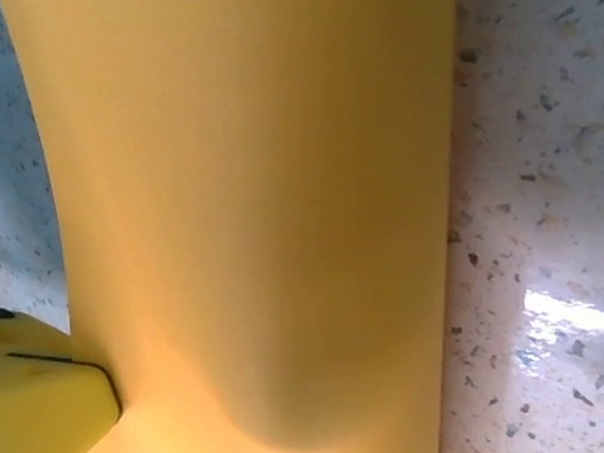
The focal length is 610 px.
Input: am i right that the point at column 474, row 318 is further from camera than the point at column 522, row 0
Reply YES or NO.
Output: YES
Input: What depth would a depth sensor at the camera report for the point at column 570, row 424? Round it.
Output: 11 cm
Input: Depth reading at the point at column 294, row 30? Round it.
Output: 10 cm
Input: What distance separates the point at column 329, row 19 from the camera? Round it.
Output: 9 cm
